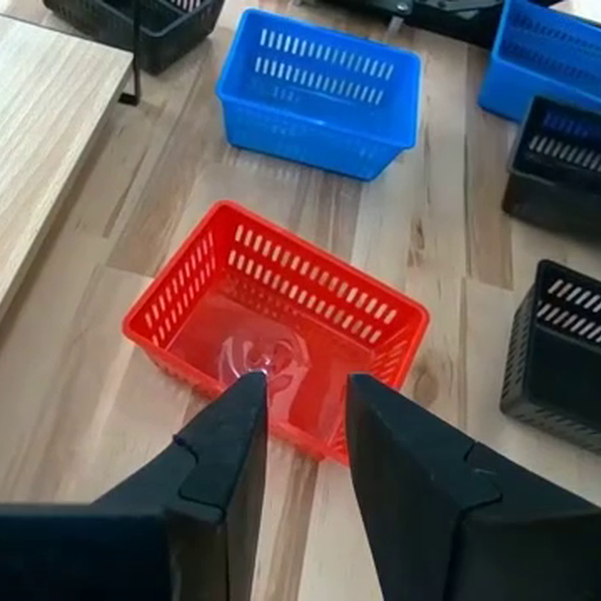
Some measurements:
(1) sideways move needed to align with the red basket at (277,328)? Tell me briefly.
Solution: It's 0.3 cm left.
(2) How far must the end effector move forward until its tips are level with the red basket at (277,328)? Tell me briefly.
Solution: Approximately 25.0 cm.
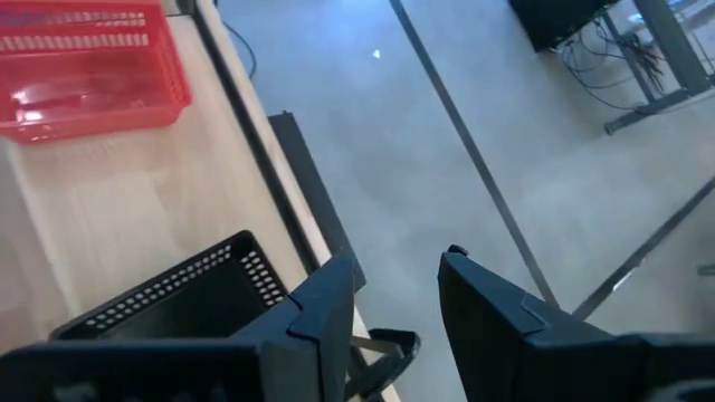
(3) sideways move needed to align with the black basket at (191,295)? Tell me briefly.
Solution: It's 17.4 cm left.
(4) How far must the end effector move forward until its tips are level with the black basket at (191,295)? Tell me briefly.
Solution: Approximately 19.4 cm.
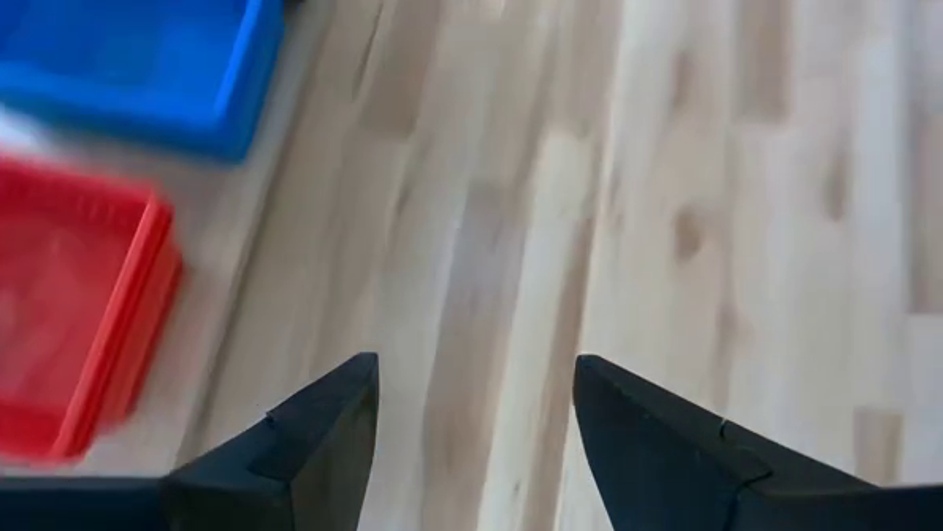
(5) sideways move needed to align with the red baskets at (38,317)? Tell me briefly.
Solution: It's 21.9 cm left.
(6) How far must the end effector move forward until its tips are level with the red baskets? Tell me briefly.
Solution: Approximately 14.6 cm.
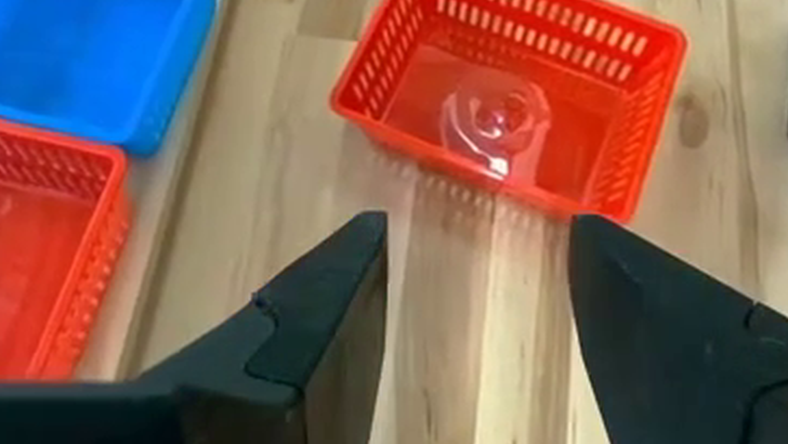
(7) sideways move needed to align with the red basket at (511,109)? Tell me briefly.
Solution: It's 3.7 cm right.
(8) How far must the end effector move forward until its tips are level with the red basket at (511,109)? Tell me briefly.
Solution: Approximately 28.4 cm.
